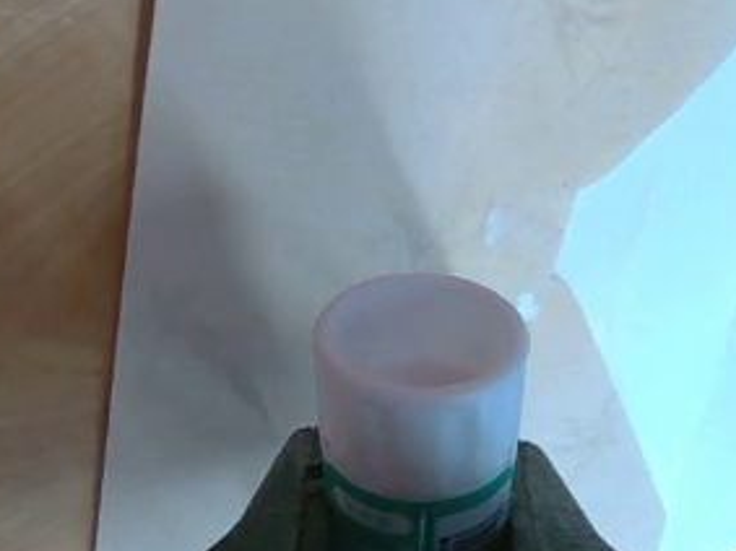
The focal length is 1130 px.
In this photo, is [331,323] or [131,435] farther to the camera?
[131,435]

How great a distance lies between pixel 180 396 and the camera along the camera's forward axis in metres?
0.15

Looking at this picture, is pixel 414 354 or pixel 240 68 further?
pixel 240 68

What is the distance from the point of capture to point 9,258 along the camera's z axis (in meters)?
0.13

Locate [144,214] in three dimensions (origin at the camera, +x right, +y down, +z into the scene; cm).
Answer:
(-2.6, -0.7, 13.3)

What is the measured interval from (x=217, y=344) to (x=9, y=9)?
49mm

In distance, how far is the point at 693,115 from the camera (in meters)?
0.17

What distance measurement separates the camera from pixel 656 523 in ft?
0.69

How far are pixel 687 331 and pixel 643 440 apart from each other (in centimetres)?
2.2

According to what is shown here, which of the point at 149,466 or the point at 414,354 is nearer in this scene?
the point at 414,354

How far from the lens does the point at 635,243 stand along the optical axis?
0.17m

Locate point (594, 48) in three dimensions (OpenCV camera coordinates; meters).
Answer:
(0.031, -0.031, 0.152)

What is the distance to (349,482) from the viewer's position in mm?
106

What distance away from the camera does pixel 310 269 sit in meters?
0.15

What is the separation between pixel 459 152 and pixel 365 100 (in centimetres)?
1.7

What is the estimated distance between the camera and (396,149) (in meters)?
0.14

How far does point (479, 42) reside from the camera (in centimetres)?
14.3

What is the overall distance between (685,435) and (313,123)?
0.10 m

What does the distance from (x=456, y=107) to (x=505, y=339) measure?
0.167 feet

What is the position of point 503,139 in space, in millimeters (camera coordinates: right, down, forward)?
(18, -18, 152)

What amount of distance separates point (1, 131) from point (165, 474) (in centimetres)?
5.3
